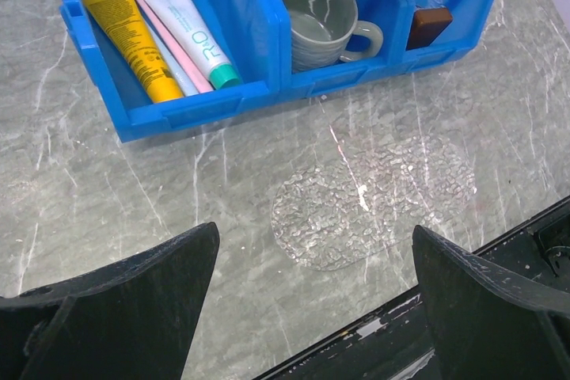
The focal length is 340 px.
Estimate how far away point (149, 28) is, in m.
0.356
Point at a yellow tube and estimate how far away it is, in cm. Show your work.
Position in the image: (117, 16)
Endpoints: (122, 55), (151, 35)
Size in pixels = sqrt((151 - 122)^2 + (55 - 35)^2) = 35 px
Actual size ≈ 3.5 cm
Depth = focal length * actual size / size in pixels = 340 * 3.5 / 35 = 34.0 cm
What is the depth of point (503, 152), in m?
0.518
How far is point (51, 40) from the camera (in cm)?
33.1
